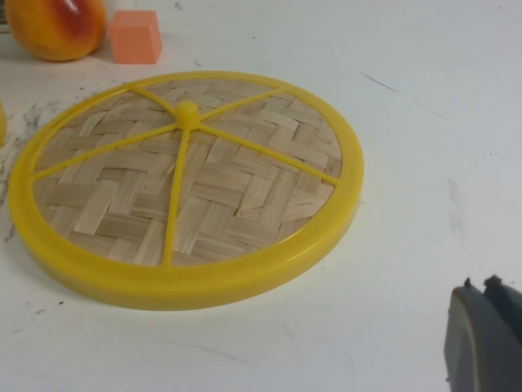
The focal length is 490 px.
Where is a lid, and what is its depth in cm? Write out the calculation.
Pixel: (184, 184)
Edges: (11, 209), (362, 171)
Apparent span = √((362 − 11)² + (209 − 171)²) = 353 px
True span ≈ 20.7 cm
Distance = focal length × true span ÷ apparent span = 490 × 20.7 ÷ 353 = 28.7 cm
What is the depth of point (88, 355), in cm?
23.9
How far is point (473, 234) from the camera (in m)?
0.296
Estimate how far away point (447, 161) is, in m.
0.347
